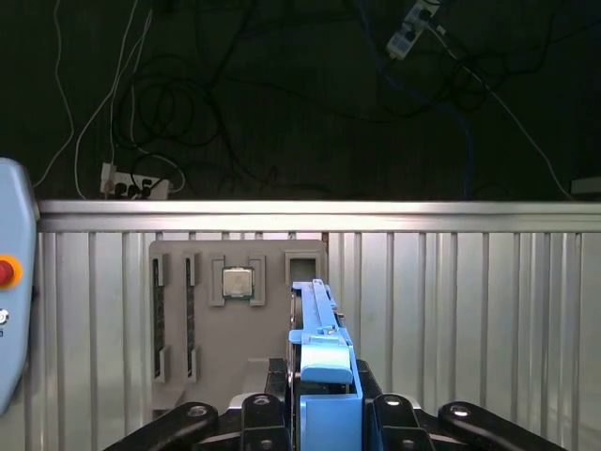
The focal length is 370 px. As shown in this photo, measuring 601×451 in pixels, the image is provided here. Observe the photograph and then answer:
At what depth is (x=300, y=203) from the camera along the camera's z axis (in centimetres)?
44.9

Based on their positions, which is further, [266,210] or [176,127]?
[176,127]

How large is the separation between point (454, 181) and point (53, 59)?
1.455 metres

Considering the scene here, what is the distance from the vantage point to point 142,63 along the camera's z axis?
1.261 meters

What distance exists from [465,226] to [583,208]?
0.504ft

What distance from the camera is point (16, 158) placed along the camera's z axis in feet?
4.131

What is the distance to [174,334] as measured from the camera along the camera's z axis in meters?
0.433

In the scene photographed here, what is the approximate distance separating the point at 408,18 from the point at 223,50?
64.3 centimetres

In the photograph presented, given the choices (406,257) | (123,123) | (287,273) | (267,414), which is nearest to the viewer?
(267,414)

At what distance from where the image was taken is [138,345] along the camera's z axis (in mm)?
446

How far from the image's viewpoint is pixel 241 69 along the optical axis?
1265 mm

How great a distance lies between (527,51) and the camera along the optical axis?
4.247 ft

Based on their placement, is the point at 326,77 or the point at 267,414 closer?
the point at 267,414

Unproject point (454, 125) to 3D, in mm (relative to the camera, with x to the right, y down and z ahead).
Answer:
(542, -369, 1298)

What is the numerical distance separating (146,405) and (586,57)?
168.8 centimetres

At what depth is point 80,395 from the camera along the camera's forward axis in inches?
17.52

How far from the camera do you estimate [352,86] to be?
1278mm

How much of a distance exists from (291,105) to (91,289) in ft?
3.263

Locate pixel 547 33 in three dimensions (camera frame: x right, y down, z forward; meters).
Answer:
(0.872, -0.694, 1.295)

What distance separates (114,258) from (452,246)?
0.410 meters

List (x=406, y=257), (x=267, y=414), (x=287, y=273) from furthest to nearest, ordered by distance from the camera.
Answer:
1. (x=406, y=257)
2. (x=287, y=273)
3. (x=267, y=414)

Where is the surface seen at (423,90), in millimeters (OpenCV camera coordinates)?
(430, -487, 1288)
